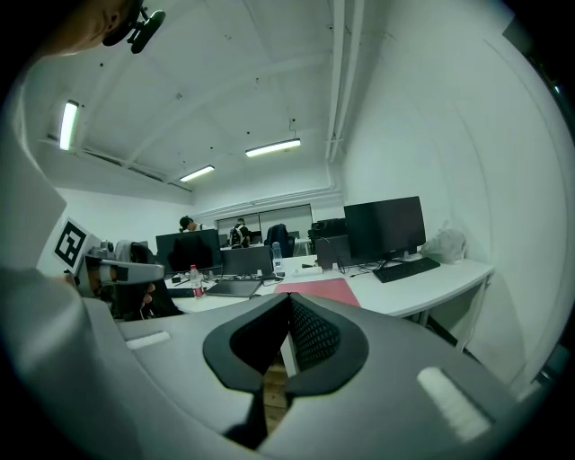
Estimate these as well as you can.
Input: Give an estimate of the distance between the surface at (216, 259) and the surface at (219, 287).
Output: 33.0 cm
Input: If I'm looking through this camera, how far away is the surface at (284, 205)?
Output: 424.1 cm
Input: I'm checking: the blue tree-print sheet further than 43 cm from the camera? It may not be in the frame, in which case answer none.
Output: none
